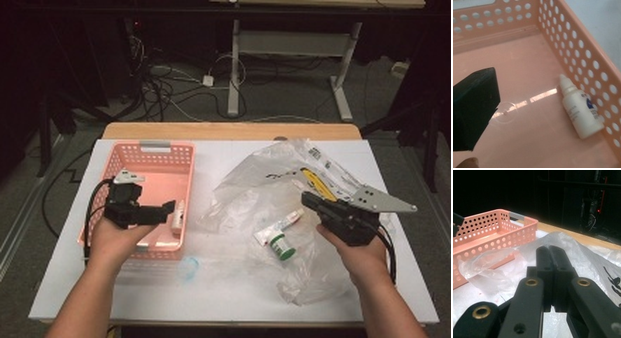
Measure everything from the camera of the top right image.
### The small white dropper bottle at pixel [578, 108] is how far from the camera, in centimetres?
Around 17.1 cm

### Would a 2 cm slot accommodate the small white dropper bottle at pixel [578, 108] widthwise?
No

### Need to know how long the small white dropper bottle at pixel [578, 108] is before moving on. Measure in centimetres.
Around 8.3 cm

